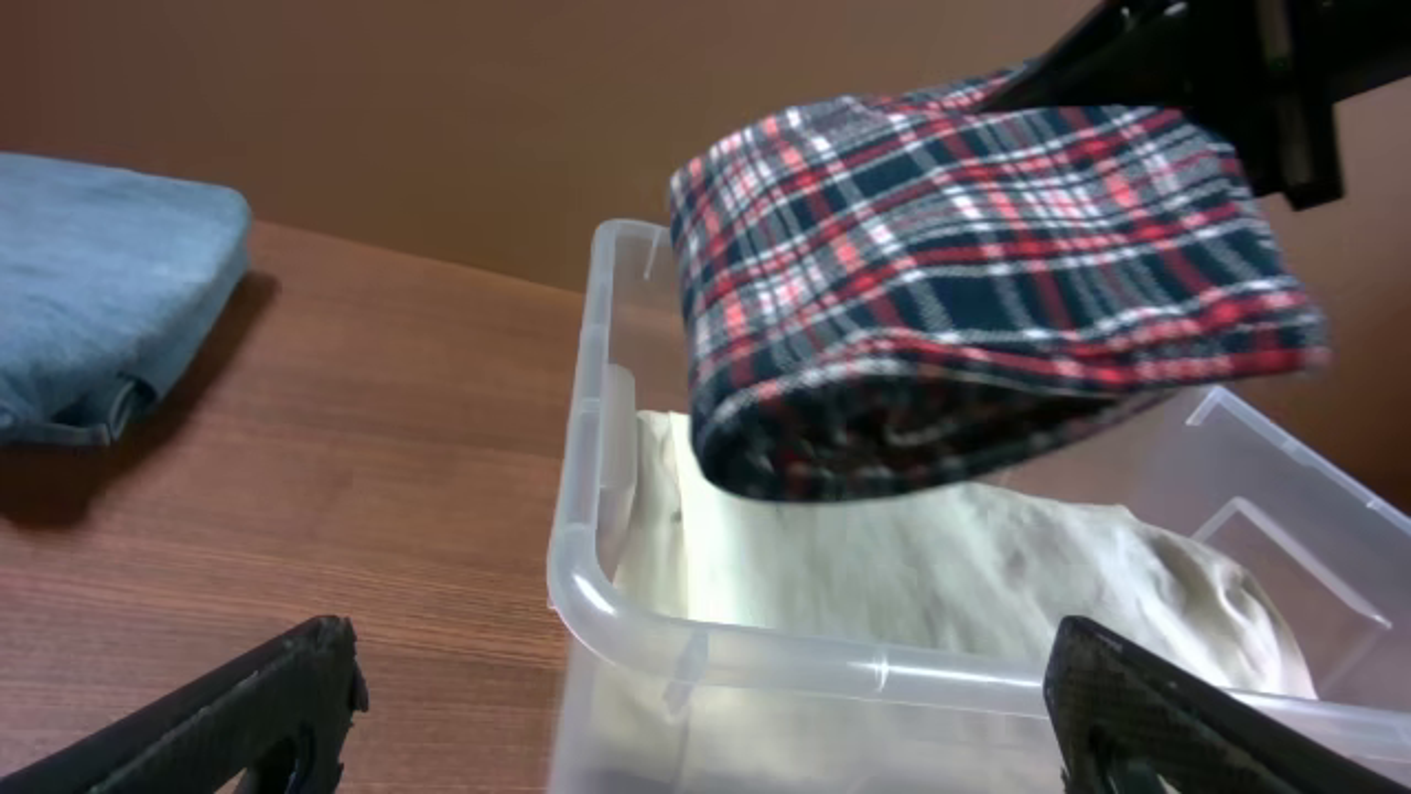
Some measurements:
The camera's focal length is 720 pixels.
Q1. Which vertical line of a 3x3 composition grid lies closer to the plaid cloth near (973,274): right or left?
[A] left [B] right
A1. [B]

Q2. Pulling the plaid cloth near (973,274) toward the side edge of the photo it's farthest from: right or left?
[A] right [B] left
A2. [B]

